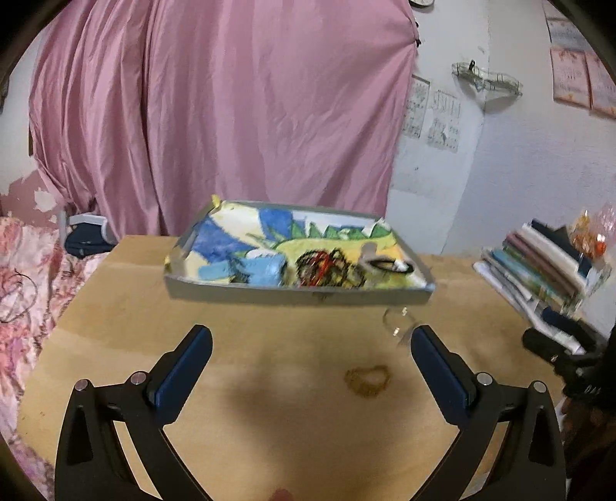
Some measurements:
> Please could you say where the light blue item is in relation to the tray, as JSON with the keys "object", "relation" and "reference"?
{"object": "light blue item", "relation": "in", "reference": "tray"}
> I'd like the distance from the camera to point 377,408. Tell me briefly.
Point 377,408 sits 175 millimeters from the camera.
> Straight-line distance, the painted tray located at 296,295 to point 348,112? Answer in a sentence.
The segment joining the painted tray located at 296,295 and point 348,112 has a length of 741 millimeters.
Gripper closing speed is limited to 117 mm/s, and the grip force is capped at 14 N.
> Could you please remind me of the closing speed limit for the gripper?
117 mm/s
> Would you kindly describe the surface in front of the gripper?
It is a light tan tabletop with a smooth look.
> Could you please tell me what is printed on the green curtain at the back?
The curtain is pink and looks plain.
